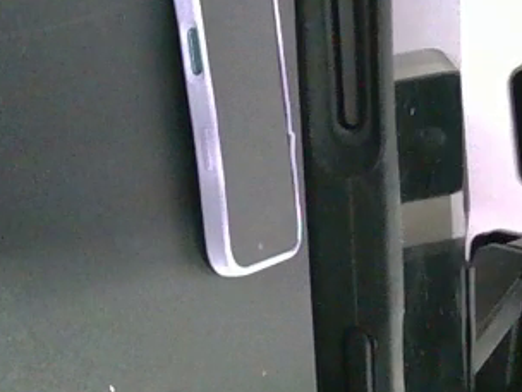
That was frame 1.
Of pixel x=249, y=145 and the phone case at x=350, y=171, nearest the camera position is the phone case at x=350, y=171.
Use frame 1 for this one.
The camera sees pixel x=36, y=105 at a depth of 0.230 metres.
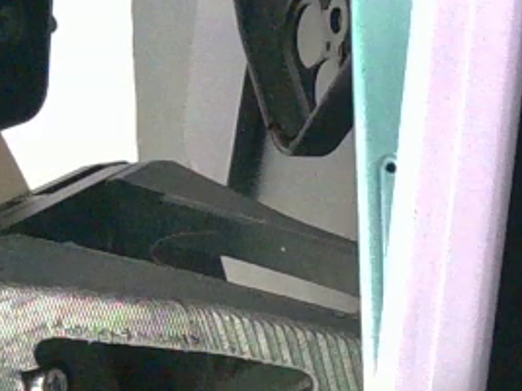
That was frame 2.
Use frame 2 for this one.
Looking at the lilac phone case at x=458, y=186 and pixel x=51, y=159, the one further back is pixel x=51, y=159.
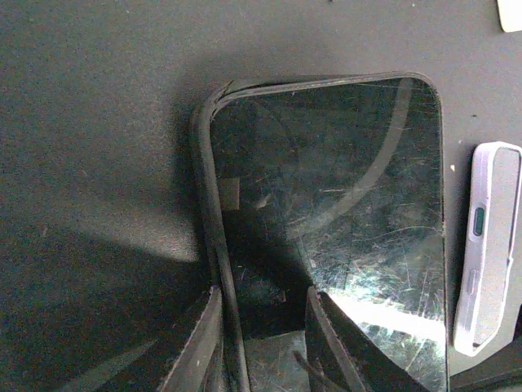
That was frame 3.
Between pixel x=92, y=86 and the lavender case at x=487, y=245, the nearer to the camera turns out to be pixel x=92, y=86.
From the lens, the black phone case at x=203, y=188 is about 0.087 metres away.
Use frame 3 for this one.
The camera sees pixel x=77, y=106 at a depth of 0.072 metres.
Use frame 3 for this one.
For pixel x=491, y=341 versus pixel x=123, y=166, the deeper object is pixel x=491, y=341.
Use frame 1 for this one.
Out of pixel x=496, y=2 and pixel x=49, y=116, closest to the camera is pixel x=49, y=116.
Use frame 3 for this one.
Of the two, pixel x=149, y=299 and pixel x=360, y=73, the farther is pixel x=360, y=73.
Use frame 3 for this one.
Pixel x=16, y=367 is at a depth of 0.070 metres.
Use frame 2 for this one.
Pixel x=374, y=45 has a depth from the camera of 0.082 metres.
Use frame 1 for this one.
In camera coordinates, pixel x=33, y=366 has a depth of 0.219 metres.
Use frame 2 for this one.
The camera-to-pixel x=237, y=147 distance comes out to 0.286 metres.
